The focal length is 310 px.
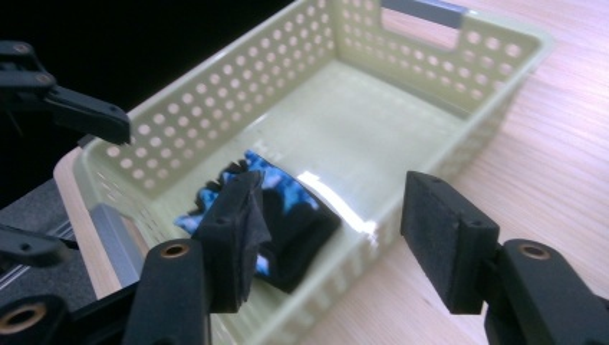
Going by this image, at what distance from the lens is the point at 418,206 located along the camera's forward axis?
93 millimetres

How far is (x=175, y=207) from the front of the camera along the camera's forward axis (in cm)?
29.4

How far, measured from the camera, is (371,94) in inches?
12.55

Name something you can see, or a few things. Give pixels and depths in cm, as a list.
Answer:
- glove (287, 209): 23.8 cm
- basket (431, 65): 27.9 cm

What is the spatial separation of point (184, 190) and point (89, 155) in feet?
0.28

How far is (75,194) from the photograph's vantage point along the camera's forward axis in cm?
33.9

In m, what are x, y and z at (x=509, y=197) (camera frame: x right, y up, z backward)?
(0.152, -0.019, -0.230)

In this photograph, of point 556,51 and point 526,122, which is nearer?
point 526,122

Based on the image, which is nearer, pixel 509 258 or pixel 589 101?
pixel 509 258

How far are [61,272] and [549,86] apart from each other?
1.40 m

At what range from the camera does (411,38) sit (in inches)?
11.06

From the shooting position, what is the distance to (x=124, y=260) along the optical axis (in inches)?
6.96

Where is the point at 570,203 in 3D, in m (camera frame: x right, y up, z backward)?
(0.188, -0.022, -0.218)

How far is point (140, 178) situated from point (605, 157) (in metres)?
0.38

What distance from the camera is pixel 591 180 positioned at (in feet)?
0.73

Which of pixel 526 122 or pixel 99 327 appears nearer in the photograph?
pixel 99 327

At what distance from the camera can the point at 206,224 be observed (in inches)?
2.79

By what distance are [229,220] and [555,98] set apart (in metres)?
0.32
